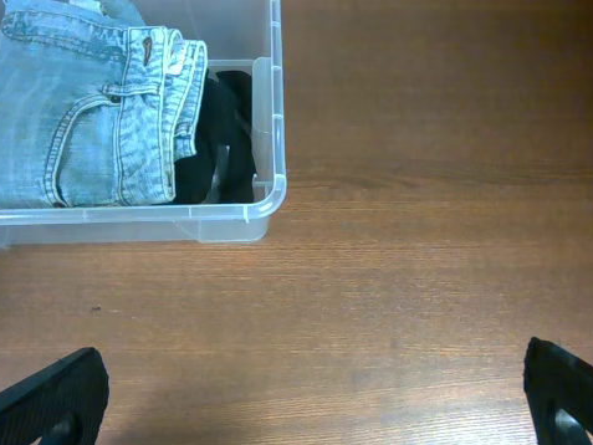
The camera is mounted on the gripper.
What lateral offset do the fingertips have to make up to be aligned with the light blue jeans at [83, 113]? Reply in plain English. The TCP must translate sideways to align with the light blue jeans at [83, 113], by 19.4 centimetres to the left.
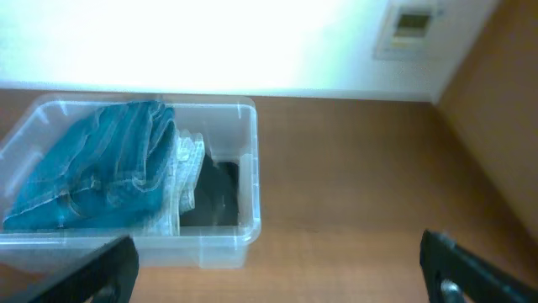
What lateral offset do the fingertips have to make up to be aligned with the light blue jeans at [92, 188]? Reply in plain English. The TCP must translate sideways to align with the light blue jeans at [92, 188], by 21.6 centimetres to the left.
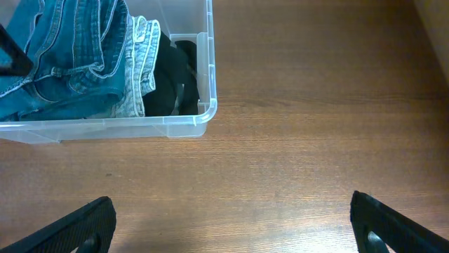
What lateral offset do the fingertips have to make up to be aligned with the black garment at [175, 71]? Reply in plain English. The TCP must translate sideways to align with the black garment at [175, 71], by 8.2 centimetres to the left.
